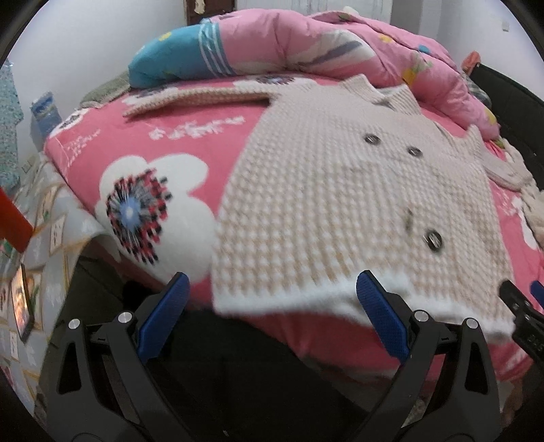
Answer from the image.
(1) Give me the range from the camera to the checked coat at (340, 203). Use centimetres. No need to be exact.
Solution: 20
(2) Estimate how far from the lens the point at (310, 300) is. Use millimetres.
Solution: 155
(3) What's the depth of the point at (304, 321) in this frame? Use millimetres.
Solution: 180
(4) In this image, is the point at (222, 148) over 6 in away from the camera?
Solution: yes
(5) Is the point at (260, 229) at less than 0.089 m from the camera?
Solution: no
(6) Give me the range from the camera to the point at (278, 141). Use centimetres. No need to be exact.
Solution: 28
